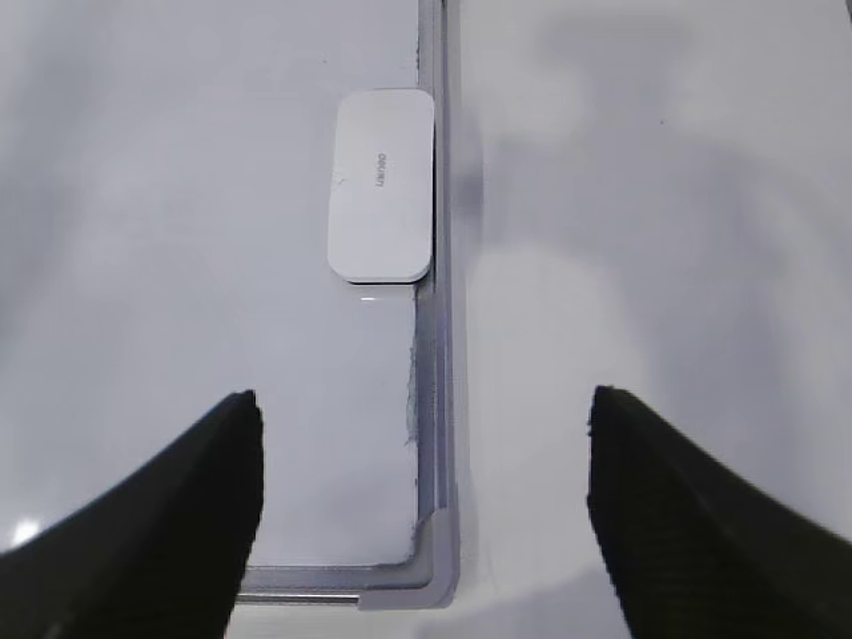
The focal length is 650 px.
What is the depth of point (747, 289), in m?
0.396
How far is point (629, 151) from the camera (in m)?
0.434
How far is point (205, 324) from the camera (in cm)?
39.7
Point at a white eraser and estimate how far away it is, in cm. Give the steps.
Pixel: (380, 207)
Endpoints: (332, 184), (432, 187)
Span in the image = √((432 - 332)² + (187 - 184)²) = 100 px
Actual span ≈ 6.0 cm
Distance = focal length × actual span / span in the image = 650 × 6.0 / 100 = 39.0 cm
